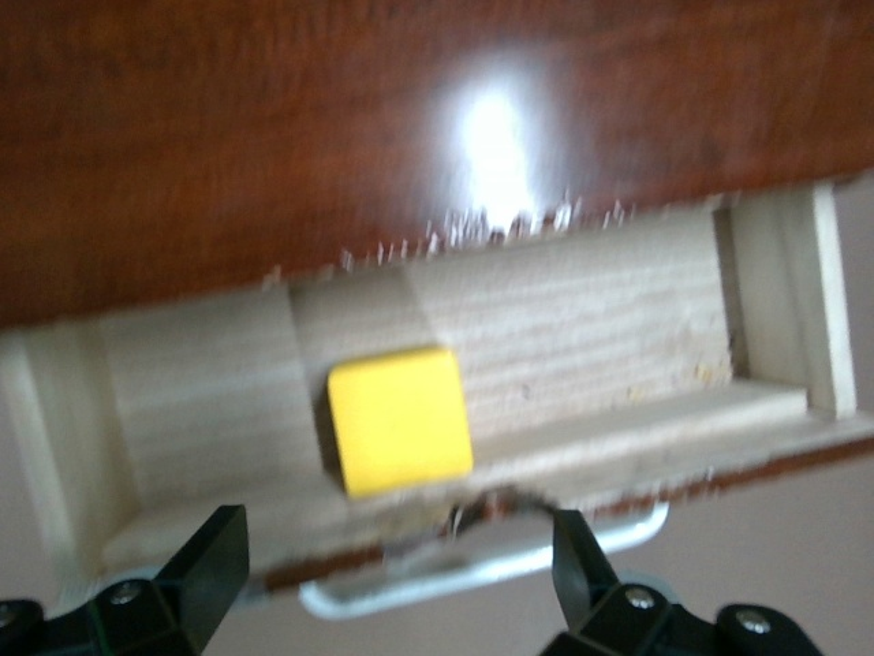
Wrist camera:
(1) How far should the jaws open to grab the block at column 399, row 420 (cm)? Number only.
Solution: 5.0
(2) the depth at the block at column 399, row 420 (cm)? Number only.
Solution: 20.1
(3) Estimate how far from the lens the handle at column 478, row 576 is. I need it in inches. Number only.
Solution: 9.0
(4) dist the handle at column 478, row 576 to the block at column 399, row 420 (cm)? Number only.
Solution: 8.4
